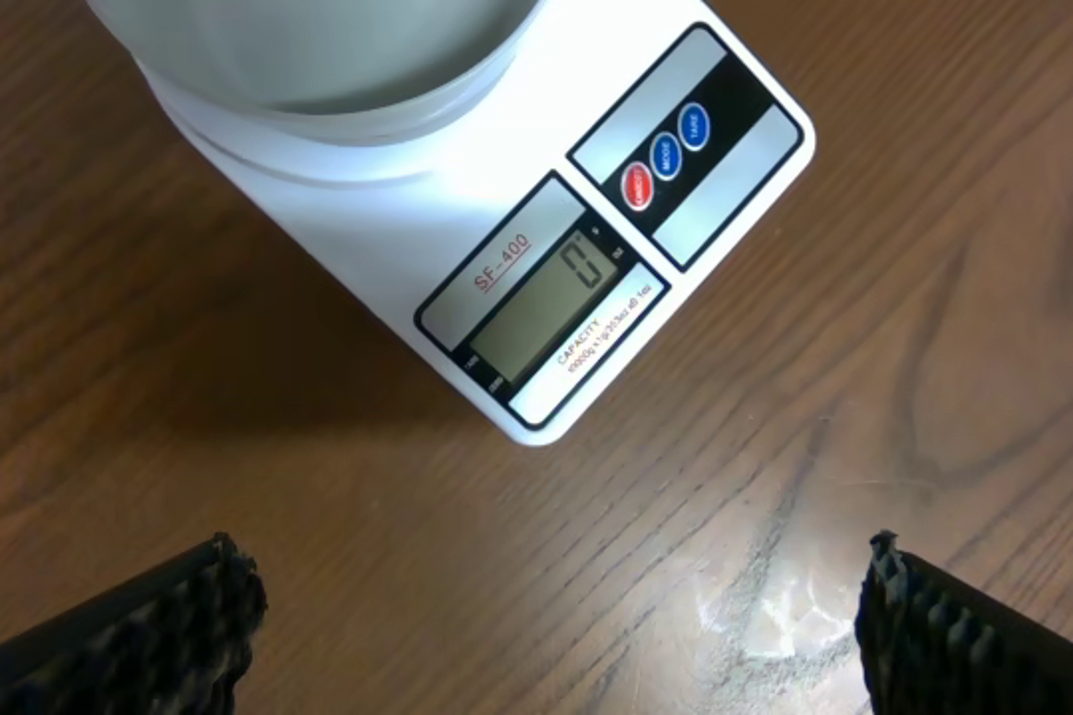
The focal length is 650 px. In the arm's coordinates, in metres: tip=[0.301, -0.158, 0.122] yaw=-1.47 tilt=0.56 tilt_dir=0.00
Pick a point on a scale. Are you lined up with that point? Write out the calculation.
Scale: pixel (527, 229)
Where the gripper would land: (539, 494)
Error right in the picture ~ -0.005 m
Error up in the picture ~ 0.087 m
Picture right, in the arm's axes = (cos(yaw), sin(yaw)) = (cos(-1.47), sin(-1.47)) = (0.101, -0.995)
Picture up, in the arm's axes = (-sin(yaw), cos(yaw)) = (0.995, 0.101)
Move = error right * picture right + error up * picture up = -0.005 * (0.101, -0.995) + 0.087 * (0.995, 0.101) = (0.086, 0.014) m
Goal = tip + move = (0.301, -0.158) + (0.086, 0.014) = (0.387, -0.144) m
Distance to move = sqrt(0.086**2 + 0.014**2) = 0.087 m
Lined up (within 0.02 m)? 0.087 >= 0.02, so no
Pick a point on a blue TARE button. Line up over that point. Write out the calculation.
Blue TARE button: pixel (694, 120)
Where the gripper would land: (539, 494)
Error right in the picture ~ 0.050 m
Error up in the picture ~ 0.128 m
Picture right, in the arm's axes = (cos(yaw), sin(yaw)) = (cos(-1.47), sin(-1.47)) = (0.101, -0.995)
Picture up, in the arm's axes = (-sin(yaw), cos(yaw)) = (0.995, 0.101)
Move = error right * picture right + error up * picture up = 0.050 * (0.101, -0.995) + 0.128 * (0.995, 0.101) = (0.132, -0.037) m
Goal = tip + move = (0.301, -0.158) + (0.132, -0.037) = (0.433, -0.195) m
Distance to move = sqrt(0.132**2 + (-0.037)**2) = 0.137 m
Already lined up (within 0.02 m)? 0.137 >= 0.02, so no
